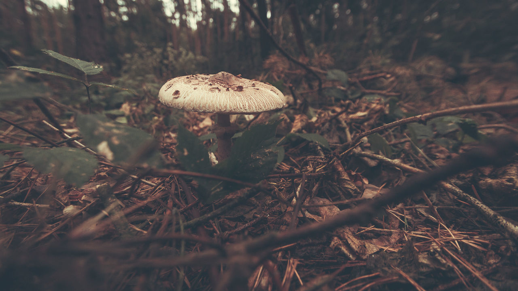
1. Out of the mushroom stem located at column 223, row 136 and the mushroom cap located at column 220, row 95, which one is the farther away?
Probably the mushroom stem.
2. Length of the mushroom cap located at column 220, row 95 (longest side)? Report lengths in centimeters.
close to 14.3cm
